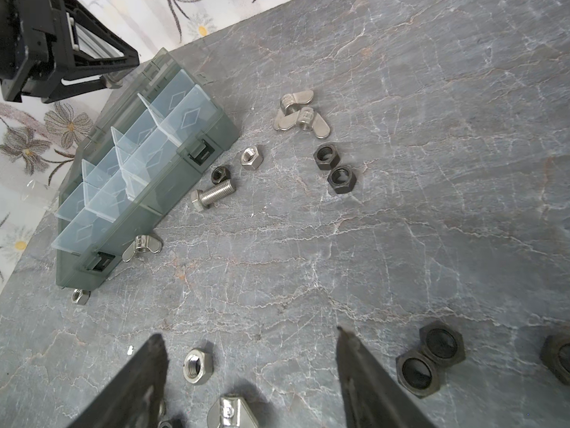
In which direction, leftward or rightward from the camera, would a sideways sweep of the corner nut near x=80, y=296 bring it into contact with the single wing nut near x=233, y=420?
rightward
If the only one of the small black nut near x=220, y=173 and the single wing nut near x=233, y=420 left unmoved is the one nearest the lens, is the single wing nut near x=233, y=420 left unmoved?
yes
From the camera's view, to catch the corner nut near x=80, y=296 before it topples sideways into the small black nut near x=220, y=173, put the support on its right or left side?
right
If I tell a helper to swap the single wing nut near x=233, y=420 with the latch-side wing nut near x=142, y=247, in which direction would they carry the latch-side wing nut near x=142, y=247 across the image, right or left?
right
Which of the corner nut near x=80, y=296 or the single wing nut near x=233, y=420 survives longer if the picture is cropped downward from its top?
the single wing nut
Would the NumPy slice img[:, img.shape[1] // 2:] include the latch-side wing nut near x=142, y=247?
no
